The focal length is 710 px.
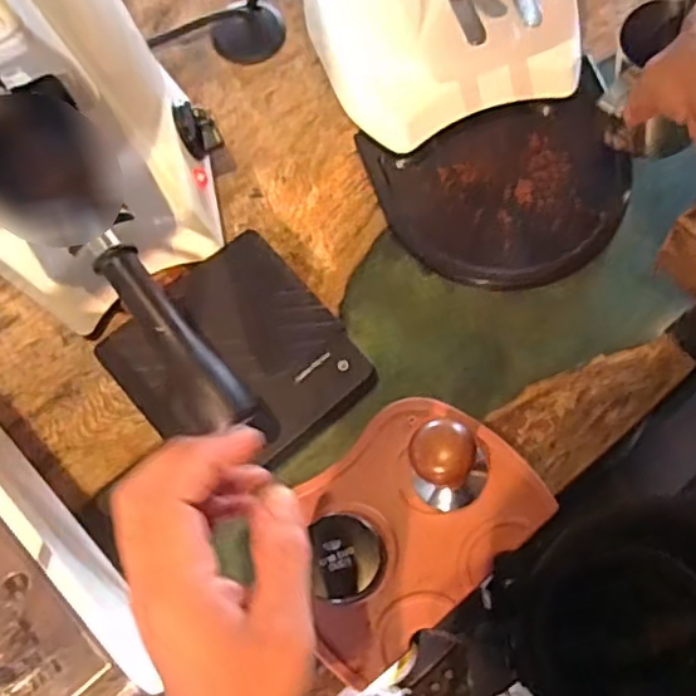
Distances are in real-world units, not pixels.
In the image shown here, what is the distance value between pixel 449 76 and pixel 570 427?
29.8 cm

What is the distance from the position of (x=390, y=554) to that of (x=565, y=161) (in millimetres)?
360

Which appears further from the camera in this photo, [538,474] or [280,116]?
[280,116]

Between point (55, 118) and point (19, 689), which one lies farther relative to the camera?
point (55, 118)

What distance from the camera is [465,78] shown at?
0.610 metres

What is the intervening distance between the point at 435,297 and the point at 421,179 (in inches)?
4.14

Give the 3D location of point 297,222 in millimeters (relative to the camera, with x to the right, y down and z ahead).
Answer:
(-38, -100, 633)

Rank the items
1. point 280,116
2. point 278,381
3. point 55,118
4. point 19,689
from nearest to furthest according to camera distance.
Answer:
point 19,689 < point 55,118 < point 278,381 < point 280,116

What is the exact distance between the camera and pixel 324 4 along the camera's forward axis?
1.989 feet

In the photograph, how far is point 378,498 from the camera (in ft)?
1.750

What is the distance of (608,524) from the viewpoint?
61.0cm

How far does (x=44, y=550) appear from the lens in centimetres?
41.6

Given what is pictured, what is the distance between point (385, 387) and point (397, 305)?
0.237 feet

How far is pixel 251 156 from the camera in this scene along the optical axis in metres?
0.664

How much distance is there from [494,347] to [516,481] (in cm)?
11.3

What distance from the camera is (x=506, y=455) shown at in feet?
1.736

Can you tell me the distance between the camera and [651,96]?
1.547ft

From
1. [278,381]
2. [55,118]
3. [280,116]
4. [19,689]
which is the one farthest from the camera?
[280,116]

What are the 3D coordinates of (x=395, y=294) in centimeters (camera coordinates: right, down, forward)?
(4.2, -4.1, 59.9)

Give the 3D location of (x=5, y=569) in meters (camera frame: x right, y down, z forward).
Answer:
(-0.194, 0.130, 0.425)

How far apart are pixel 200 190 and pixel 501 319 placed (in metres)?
0.259

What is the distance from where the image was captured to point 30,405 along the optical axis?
1.976ft
